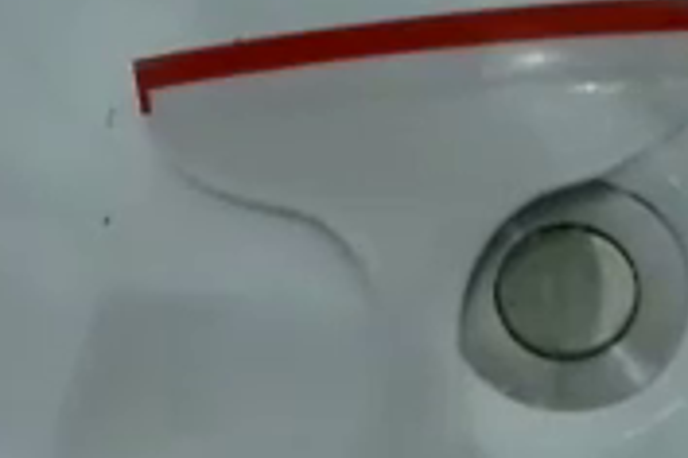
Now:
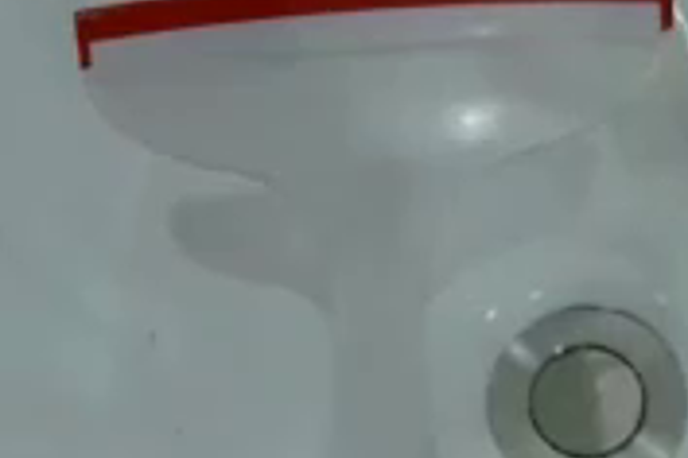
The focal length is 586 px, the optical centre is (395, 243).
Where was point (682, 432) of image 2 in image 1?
[676, 346]
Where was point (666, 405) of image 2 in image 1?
[662, 313]
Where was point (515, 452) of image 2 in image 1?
[474, 328]
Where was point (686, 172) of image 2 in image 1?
out of view
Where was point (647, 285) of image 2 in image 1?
[679, 178]
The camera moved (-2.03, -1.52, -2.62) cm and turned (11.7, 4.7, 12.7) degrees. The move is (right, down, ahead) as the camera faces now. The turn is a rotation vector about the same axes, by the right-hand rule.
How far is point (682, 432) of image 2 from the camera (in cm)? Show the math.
Same point in image 1: (676, 346)
Lens distortion: too large to triangulate
Depth ≈ 16.2 cm
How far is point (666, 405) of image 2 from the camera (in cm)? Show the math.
Same point in image 1: (662, 313)
Lens distortion: too large to triangulate
Depth ≈ 16.7 cm
